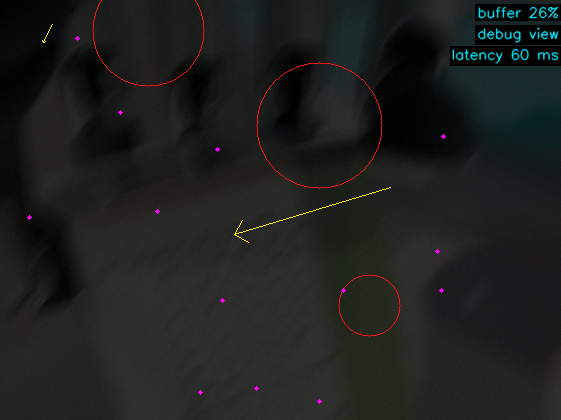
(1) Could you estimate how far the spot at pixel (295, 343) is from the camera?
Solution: Approx. 8.0 cm.
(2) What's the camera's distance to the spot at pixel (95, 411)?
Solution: Approx. 26.9 cm.
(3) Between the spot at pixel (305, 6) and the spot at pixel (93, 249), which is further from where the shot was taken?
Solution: The spot at pixel (305, 6).
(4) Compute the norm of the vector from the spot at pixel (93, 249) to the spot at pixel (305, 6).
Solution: Approx. 6.5 cm.
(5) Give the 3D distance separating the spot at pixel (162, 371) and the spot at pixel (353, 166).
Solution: Approx. 3.6 cm.
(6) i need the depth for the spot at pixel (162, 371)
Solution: Approx. 7.5 cm.
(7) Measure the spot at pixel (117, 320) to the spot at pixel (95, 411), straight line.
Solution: Approx. 22.3 cm.
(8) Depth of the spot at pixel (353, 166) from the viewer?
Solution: Approx. 8.0 cm.
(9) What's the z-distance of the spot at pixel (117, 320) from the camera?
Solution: Approx. 7.2 cm.
